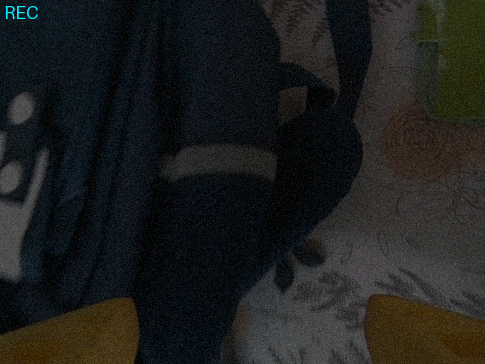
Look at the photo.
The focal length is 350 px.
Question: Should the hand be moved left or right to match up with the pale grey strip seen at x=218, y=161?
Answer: left

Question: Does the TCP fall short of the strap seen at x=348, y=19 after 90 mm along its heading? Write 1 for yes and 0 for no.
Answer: 1

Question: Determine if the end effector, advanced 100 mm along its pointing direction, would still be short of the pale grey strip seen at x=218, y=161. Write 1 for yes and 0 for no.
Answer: 0

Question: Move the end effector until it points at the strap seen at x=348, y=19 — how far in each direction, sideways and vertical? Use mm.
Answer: 60 mm right / 71 mm up

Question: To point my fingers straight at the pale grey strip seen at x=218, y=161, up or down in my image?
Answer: up

